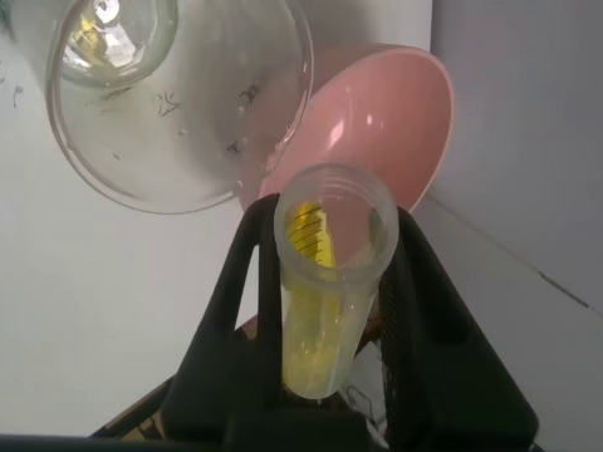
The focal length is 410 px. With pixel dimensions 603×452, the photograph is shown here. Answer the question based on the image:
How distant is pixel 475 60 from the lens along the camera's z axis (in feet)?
0.98

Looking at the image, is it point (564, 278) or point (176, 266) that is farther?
point (564, 278)

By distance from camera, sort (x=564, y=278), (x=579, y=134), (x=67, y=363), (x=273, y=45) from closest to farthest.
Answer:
(x=273, y=45) < (x=579, y=134) < (x=67, y=363) < (x=564, y=278)

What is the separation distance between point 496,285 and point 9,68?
443 mm

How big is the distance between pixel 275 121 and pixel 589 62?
0.18m

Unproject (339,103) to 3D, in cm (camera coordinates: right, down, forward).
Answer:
(2.5, -8.1, 27.2)

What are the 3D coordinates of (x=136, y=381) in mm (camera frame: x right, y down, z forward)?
(-144, 135, 350)

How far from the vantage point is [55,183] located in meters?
0.21

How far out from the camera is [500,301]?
1.434ft

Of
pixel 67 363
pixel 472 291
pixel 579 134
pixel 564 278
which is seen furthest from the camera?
pixel 472 291

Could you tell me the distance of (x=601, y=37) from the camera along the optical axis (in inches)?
8.78

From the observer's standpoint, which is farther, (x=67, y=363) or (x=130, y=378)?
(x=130, y=378)

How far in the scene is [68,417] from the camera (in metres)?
0.33

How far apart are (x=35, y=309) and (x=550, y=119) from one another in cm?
35.9

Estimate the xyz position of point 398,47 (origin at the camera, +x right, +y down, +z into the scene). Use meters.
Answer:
(0.050, -0.092, 0.210)

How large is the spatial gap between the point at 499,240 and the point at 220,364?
388mm

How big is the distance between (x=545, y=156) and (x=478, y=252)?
0.525ft

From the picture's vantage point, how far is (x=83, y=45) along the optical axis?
183 mm

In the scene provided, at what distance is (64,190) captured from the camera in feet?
0.72

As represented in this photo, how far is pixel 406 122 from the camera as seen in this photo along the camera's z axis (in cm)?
28.5

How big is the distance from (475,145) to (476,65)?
7.2 cm

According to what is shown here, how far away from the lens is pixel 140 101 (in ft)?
0.70

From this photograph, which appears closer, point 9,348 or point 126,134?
point 126,134
